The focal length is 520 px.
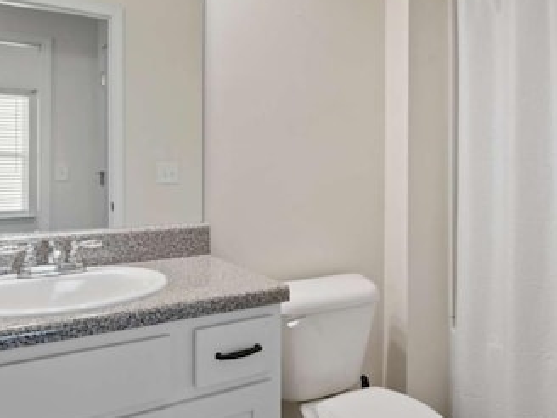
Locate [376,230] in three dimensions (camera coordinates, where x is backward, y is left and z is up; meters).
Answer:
(-2.12, -0.41, -0.09)

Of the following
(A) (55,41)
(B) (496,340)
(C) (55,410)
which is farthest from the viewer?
(B) (496,340)

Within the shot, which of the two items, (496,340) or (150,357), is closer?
(150,357)

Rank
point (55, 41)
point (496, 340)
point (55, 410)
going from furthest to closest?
1. point (496, 340)
2. point (55, 41)
3. point (55, 410)

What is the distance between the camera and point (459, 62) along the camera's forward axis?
1993 millimetres

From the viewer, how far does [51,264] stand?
1.56 metres

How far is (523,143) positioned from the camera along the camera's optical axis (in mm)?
1719

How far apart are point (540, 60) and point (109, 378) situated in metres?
1.59

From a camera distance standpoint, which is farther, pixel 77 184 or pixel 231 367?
pixel 77 184

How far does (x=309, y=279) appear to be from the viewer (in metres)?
1.93

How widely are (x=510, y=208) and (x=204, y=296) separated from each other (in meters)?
1.15

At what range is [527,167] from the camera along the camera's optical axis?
1713mm

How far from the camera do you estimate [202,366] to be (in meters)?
1.22

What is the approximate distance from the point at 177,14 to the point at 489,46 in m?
1.13

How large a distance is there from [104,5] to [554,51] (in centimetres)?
144

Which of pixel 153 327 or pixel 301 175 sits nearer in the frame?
pixel 153 327

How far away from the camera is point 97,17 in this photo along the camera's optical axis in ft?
5.44

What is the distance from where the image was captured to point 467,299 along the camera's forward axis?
6.58 feet

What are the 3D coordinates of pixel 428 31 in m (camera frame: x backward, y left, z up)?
(-2.01, -0.61, 0.72)

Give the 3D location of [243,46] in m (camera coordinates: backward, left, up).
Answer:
(-1.82, 0.11, 0.56)

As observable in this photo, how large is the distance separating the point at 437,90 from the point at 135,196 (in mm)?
1211

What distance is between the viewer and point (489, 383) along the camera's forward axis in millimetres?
1950

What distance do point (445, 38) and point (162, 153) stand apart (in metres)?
1.21
